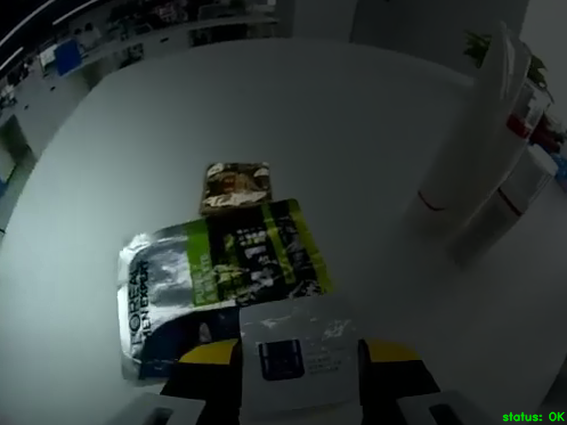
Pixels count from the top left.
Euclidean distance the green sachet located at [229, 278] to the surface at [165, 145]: 8 inches
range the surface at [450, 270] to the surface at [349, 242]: 4 inches
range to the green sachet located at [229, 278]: 6 inches
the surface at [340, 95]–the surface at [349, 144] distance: 6 inches
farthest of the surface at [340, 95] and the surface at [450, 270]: the surface at [340, 95]
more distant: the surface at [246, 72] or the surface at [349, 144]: the surface at [246, 72]
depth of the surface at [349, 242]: 7 inches
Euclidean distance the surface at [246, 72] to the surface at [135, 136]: 11 inches
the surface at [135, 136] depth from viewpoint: 11 inches
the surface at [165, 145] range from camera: 10 inches
